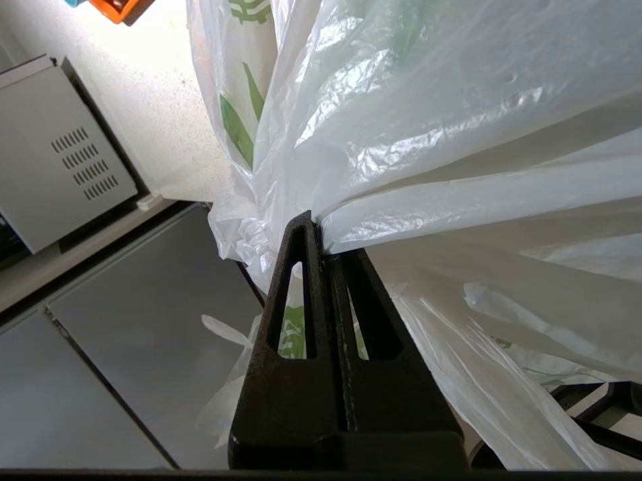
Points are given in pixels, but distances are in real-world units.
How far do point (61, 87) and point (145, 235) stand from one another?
34.4 cm

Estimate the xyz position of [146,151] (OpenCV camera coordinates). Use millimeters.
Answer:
(-322, -166, 777)

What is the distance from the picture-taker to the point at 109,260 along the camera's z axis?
31.76 inches

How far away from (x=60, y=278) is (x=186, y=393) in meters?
0.35

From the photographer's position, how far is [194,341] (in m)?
0.90

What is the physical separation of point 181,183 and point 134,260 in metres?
0.20

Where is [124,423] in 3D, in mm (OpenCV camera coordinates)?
(-390, 363, 832)

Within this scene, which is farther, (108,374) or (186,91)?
(108,374)

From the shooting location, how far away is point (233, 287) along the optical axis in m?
0.95

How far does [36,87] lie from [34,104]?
0.03m

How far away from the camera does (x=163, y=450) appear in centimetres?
89.1

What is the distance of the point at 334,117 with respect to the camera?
0.420 feet

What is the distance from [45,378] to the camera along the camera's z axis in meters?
0.74

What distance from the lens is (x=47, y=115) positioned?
820 millimetres

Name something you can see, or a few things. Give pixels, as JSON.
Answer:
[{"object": "bag", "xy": [455, 133]}]

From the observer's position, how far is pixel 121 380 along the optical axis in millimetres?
819

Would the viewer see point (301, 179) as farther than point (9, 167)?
No

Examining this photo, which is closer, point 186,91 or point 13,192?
point 186,91
